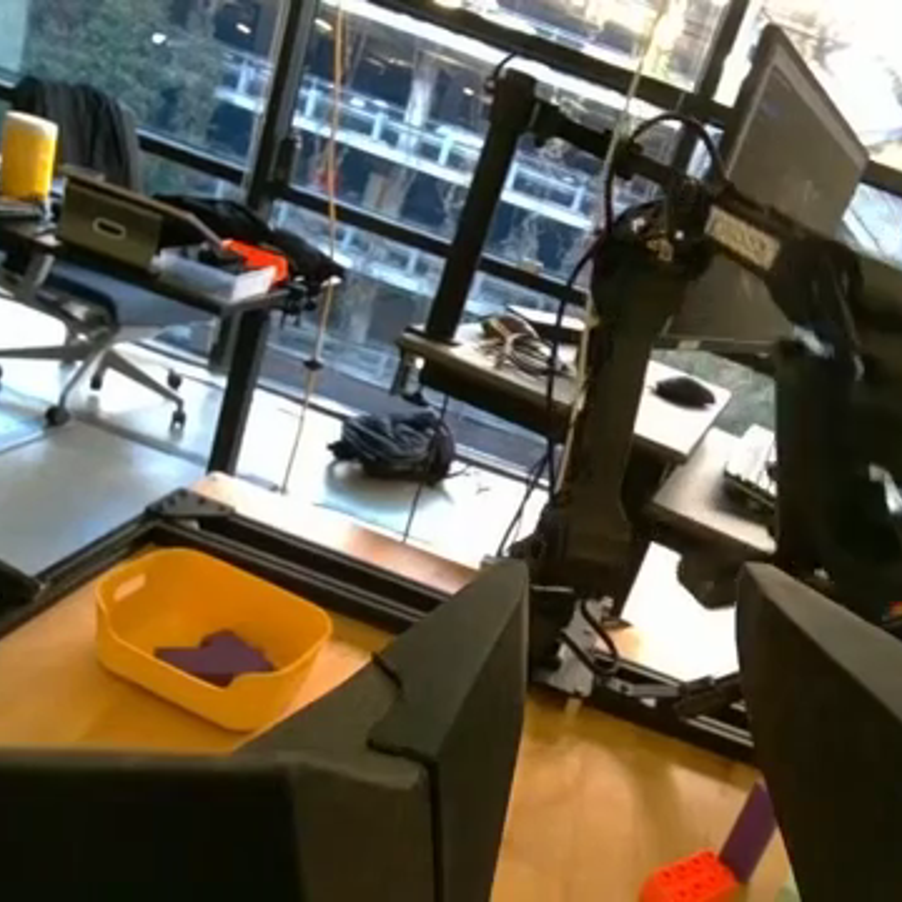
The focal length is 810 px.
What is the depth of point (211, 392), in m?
3.483
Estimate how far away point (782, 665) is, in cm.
8.6
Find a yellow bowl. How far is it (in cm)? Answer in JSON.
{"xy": [179, 597], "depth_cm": 63.8}
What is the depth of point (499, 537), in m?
3.127
